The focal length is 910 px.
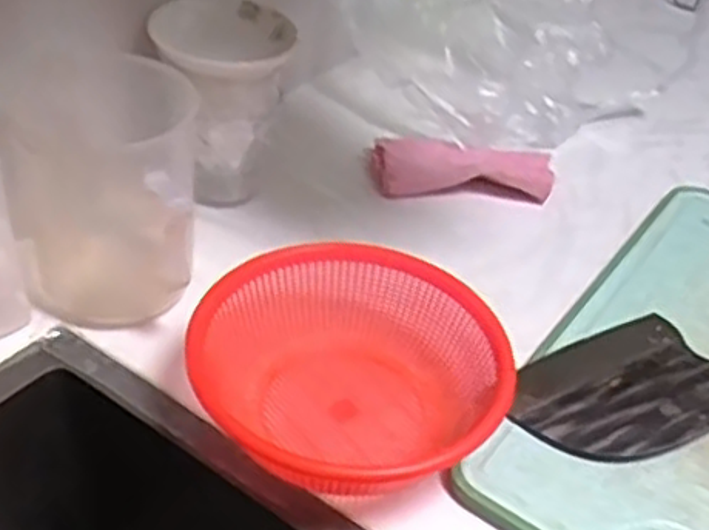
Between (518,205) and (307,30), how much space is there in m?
0.248

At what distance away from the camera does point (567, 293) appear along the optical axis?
0.681 m

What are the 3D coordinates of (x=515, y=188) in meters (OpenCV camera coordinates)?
(0.134, -0.063, 0.764)

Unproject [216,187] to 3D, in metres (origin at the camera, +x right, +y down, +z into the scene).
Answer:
(-0.103, -0.058, 0.683)

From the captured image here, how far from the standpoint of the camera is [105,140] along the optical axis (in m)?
0.553

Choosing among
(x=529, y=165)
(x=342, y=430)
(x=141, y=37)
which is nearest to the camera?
(x=342, y=430)

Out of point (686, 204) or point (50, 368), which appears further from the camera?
point (686, 204)

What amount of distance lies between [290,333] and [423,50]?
0.306m

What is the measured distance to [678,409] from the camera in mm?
562

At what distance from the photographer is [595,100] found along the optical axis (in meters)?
0.908

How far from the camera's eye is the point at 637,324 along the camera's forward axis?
2.091 feet

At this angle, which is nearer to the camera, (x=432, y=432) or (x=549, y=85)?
(x=432, y=432)

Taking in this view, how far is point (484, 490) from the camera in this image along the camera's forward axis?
0.502 meters

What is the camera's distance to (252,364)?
21.98 inches

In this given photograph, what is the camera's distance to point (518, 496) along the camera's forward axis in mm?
505

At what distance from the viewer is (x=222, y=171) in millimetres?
668

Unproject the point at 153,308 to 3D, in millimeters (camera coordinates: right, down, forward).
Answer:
(-127, 28, 572)

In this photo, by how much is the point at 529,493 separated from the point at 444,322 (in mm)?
120

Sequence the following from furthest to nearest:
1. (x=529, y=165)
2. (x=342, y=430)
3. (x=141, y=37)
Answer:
1. (x=529, y=165)
2. (x=141, y=37)
3. (x=342, y=430)

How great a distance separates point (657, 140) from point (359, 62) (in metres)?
0.318

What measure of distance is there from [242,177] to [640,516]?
14.50 inches

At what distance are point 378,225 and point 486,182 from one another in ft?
0.367

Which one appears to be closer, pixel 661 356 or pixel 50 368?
pixel 50 368
